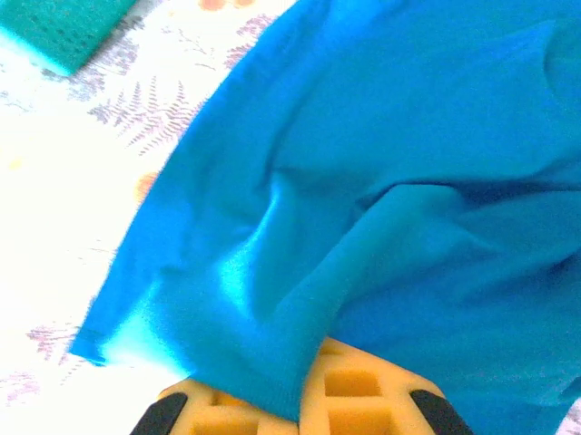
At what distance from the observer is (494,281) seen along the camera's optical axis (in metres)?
0.203

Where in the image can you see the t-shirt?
(300, 299)

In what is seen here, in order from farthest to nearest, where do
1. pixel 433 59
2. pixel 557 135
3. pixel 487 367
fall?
1. pixel 433 59
2. pixel 557 135
3. pixel 487 367

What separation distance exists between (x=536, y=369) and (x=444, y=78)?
20.6 centimetres

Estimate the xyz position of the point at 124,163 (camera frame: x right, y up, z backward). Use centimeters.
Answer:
(-16.5, 5.3, -34.5)

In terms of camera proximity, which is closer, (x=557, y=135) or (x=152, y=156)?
(x=557, y=135)

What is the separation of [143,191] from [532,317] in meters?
0.313

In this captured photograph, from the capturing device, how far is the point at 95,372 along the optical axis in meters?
0.276

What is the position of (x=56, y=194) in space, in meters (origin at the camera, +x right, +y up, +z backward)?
(-0.236, 0.023, -0.350)

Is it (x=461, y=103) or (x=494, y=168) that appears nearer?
(x=494, y=168)

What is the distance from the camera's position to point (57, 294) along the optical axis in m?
0.309

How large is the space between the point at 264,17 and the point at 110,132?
0.203m

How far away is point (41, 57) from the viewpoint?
1.203ft

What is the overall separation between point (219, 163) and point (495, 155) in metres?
0.206

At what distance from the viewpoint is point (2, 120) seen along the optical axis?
407 mm

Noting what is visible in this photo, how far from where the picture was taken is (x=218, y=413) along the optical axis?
0.060 m

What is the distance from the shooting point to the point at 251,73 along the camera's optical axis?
0.314 meters

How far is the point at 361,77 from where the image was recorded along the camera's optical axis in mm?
293
